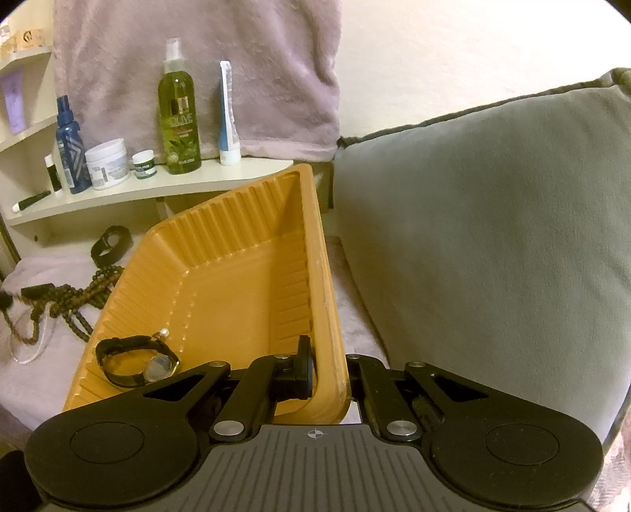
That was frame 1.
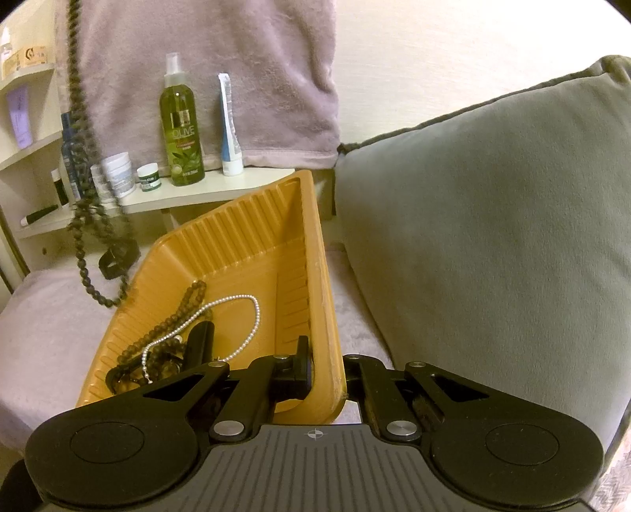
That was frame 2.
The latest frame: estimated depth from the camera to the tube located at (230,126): 32 cm.
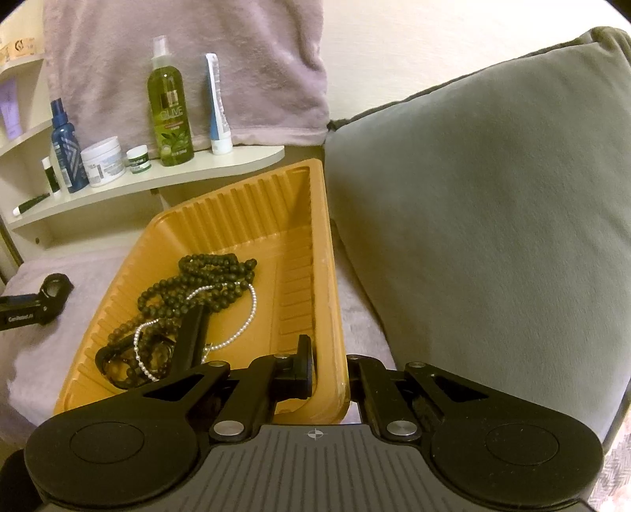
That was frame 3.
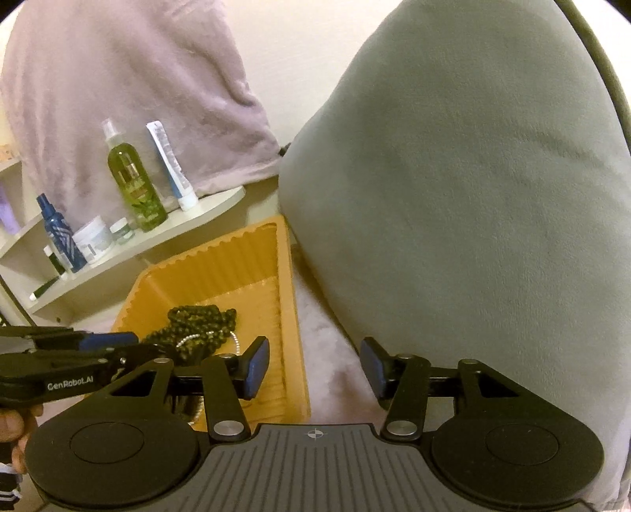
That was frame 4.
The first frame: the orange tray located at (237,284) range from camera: 26 cm.
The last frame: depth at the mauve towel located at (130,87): 29 cm.
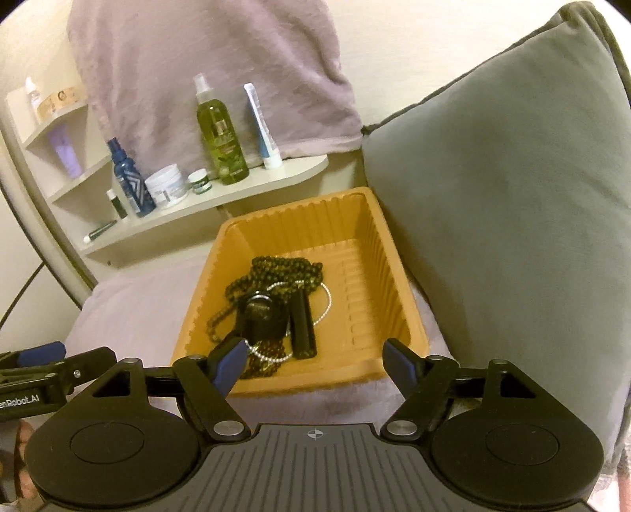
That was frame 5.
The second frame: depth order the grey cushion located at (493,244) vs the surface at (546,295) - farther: The grey cushion located at (493,244).
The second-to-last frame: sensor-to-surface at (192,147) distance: 36 cm.
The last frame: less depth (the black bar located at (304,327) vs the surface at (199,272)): The black bar located at (304,327).
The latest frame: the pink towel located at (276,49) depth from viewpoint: 32 cm.
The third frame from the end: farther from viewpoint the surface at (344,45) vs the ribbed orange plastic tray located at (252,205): The surface at (344,45).
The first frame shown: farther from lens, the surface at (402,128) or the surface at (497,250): The surface at (402,128).
